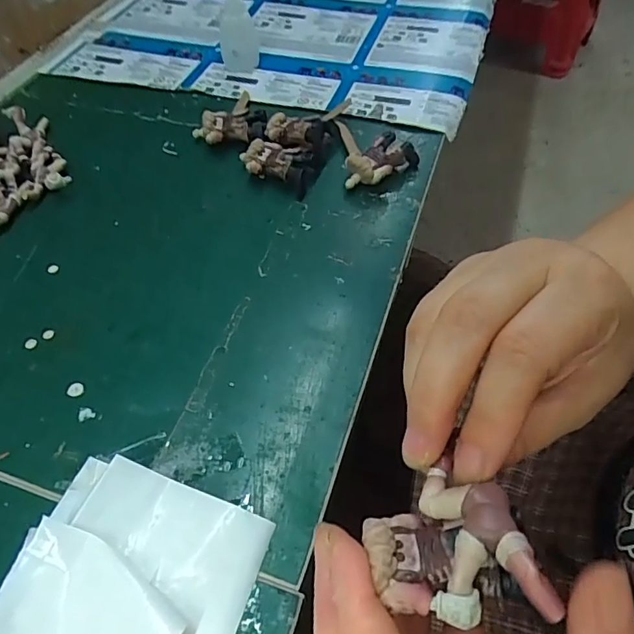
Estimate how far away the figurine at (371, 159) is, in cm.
39.2
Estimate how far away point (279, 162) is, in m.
0.372
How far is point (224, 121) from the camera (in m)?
0.396
